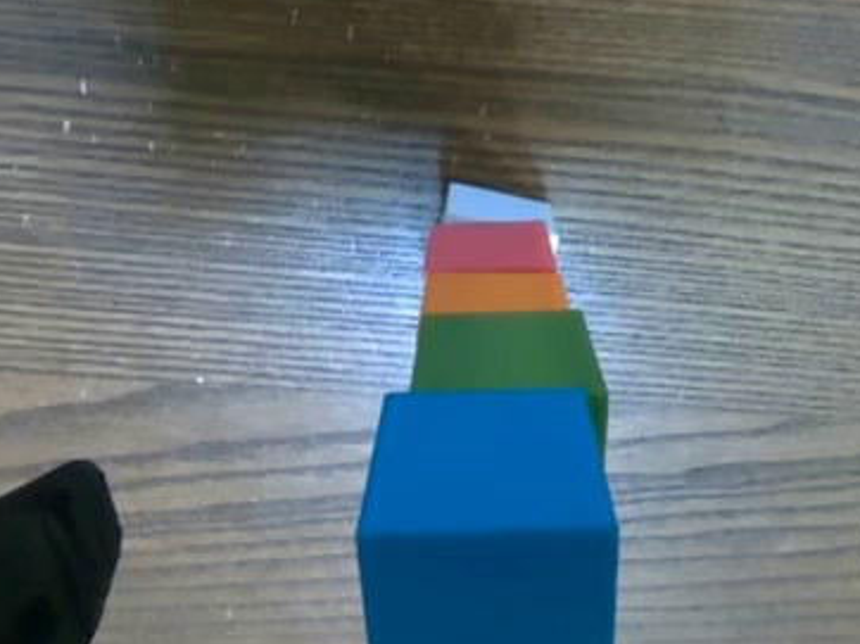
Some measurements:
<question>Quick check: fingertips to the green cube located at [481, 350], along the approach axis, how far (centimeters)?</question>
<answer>approx. 2.3 cm</answer>
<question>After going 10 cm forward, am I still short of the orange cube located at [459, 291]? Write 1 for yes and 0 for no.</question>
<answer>0</answer>
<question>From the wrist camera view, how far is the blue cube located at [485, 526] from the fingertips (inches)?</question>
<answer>approx. 0.7 in</answer>
